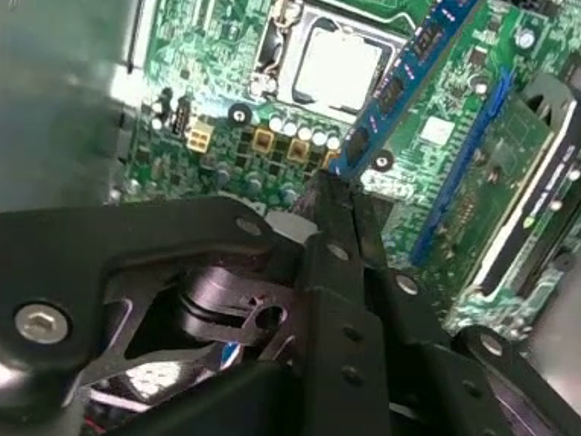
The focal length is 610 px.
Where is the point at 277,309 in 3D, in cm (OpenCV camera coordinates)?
(-0.2, 1.8, 11.7)

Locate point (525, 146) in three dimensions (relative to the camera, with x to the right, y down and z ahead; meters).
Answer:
(0.093, -0.028, 0.239)

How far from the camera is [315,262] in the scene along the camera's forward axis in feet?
0.396

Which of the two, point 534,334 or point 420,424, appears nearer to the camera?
point 420,424

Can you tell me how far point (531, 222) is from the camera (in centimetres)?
24.2

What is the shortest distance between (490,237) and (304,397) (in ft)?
0.612

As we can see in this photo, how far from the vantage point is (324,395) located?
0.077m

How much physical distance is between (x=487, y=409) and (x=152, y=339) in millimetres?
58

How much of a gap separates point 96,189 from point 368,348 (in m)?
0.244

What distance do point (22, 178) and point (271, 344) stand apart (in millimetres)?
125

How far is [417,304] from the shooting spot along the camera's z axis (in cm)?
12.6

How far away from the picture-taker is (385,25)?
10.87 inches

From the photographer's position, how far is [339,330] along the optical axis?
0.094 meters

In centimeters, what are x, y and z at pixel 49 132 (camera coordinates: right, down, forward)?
(-8.4, -3.0, 21.2)

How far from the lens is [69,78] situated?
0.216 metres

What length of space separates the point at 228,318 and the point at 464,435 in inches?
1.94

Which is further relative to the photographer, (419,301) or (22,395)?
(419,301)

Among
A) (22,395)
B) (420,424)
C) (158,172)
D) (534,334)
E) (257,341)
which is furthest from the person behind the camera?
(534,334)

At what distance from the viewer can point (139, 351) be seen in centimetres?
10.4

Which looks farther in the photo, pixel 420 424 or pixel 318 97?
pixel 318 97

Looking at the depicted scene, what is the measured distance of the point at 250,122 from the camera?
11.87 inches

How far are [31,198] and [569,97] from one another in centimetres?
19.9

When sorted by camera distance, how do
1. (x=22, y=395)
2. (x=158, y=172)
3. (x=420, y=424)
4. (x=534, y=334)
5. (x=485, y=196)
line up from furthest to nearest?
1. (x=534, y=334)
2. (x=158, y=172)
3. (x=485, y=196)
4. (x=420, y=424)
5. (x=22, y=395)
